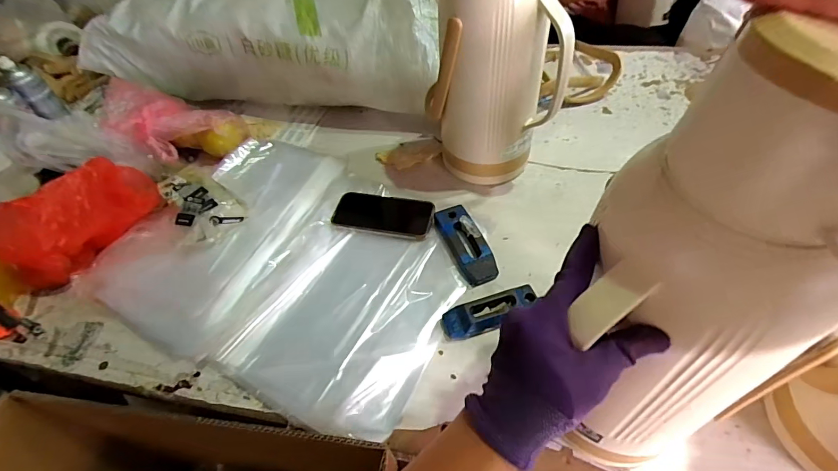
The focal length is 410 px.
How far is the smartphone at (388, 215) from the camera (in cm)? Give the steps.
Opposite edges: (335, 208), (433, 221)
True size across the view ≈ 16.4 cm
Size in the image = √((433 - 335)² + (221 - 208)²) = 99 px
Distance = focal length · true size / size in the image = 410 · 16.4 / 99 = 67.9 cm
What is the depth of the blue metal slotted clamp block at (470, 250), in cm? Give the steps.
Opposite edges: (447, 208), (486, 283)
True size across the view ≈ 13.0 cm
Size in the image = √((486 - 447)² + (283 - 208)²) = 85 px
Distance = focal length · true size / size in the image = 410 · 13.0 / 85 = 62.7 cm
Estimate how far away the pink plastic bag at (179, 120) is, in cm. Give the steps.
Opposite edges: (104, 96), (245, 139)
True size across the view ≈ 27.3 cm
Size in the image = √((245 - 104)² + (139 - 96)²) = 147 px
Distance = focal length · true size / size in the image = 410 · 27.3 / 147 = 76.1 cm
